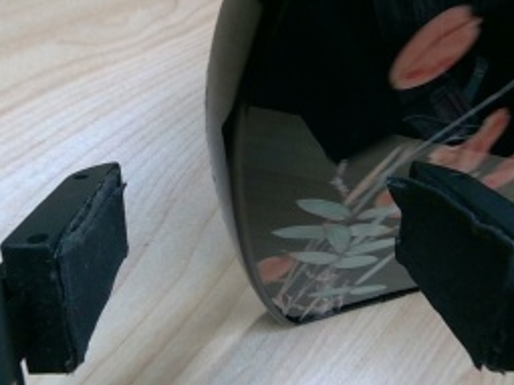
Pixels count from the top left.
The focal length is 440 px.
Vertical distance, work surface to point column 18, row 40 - 0mm
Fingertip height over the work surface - 69mm
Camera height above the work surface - 153mm
